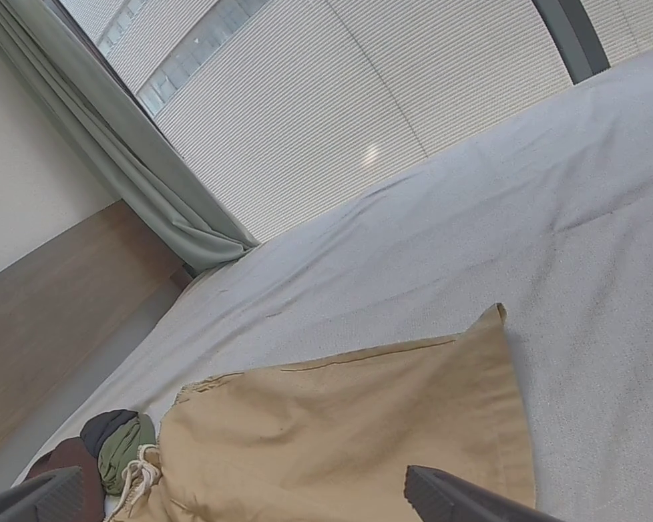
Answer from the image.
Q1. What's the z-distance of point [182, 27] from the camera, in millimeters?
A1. 1068 mm.

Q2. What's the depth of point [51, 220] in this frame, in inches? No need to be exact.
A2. 39 in.

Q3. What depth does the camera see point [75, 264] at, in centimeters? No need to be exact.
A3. 99 cm.

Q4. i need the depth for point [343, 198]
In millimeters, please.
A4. 1263 mm.

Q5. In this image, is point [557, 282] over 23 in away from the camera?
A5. No.

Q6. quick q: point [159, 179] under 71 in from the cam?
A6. Yes.

